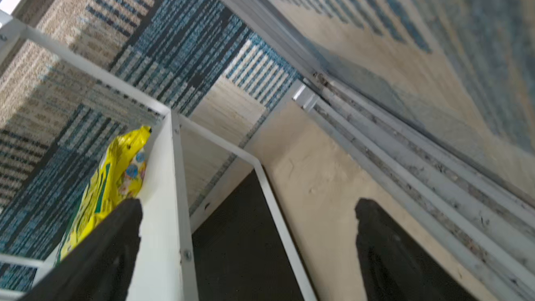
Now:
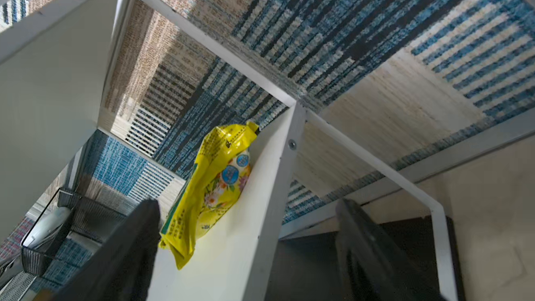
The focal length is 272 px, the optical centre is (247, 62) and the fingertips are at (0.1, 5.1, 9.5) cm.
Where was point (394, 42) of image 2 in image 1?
[216, 72]
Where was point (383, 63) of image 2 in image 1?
[212, 86]
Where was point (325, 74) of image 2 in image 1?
[177, 102]
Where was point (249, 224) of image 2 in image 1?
[163, 183]
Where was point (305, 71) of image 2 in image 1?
[163, 101]
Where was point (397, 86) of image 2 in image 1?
[222, 101]
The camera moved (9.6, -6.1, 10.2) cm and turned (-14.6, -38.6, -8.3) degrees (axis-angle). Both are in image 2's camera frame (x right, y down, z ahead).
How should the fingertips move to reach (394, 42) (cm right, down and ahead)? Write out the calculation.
Match in image 1: (216, 72)
Lens distortion: small, but non-square pixels can throw off triangulation
Depth by eye ≈ 26.4 cm
Right of the camera = (x - centre x) · depth / focal length = (394 - 247) · 26.4 / 272 = 14.3 cm
Down from the camera = (y - centre y) · depth / focal length = (42 - 62) · 26.4 / 272 = -1.9 cm
From the fingertips = (right, down, depth) - fingertips = (14.3, -1.9, 26.4) - (0.1, 5.1, 9.5) = (14.2, -7.0, 16.9) cm
Between the fingers? no
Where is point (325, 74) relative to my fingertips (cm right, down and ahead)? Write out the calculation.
Match in image 1: (177, 102)
Lens distortion: small
Without the rotation = (177, 102) rotated by (14.6, 38.6, 8.3) degrees = (369, 33)
Disparity in x = 369 - 325 = 44 px
Pixels from centre = 369 - 247 = 122 px
Depth = (focal length · move right - pixels from centre · move ahead) / disparity = (272 · 9.6 - 122 · 10.2) / 44 = (2611.2 - 1244.4) / 44 = 1366.8 / 44 = 31.1 cm
Right of the camera = (x - centre x) · depth / focal length = (325 - 247) · 31.1 / 272 = 8.9 cm
Down from the camera = (y - centre y) · depth / focal length = (74 - 62) · 31.1 / 272 = 1.4 cm
From the fingertips = (right, down, depth) - fingertips = (8.9, 1.4, 31.1) - (0.1, 5.1, 9.5) = (8.8, -3.7, 21.6) cm
Between the fingers? no
